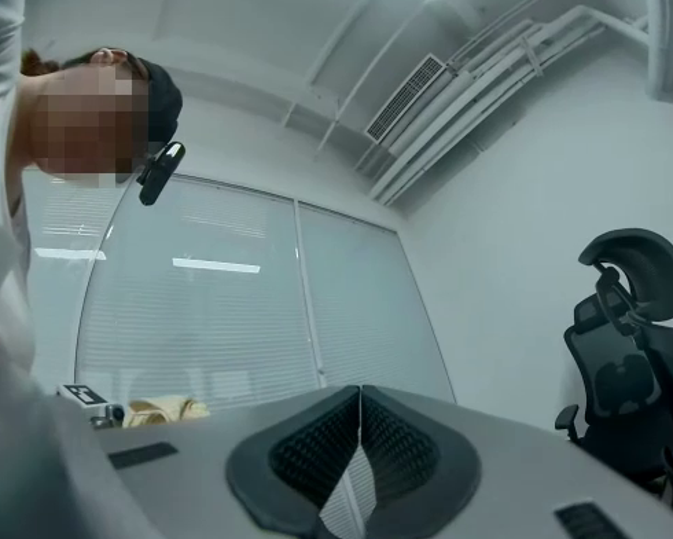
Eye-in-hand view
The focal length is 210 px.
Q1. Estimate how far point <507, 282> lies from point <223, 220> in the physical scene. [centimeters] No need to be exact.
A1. 207 cm

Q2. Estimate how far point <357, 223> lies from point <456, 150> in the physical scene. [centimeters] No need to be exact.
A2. 145 cm

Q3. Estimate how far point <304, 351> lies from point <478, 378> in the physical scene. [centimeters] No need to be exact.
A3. 144 cm

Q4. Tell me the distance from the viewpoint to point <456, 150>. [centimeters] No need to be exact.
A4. 193 cm

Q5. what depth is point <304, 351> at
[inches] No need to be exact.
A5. 40 in

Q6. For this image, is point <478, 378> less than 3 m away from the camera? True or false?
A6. true

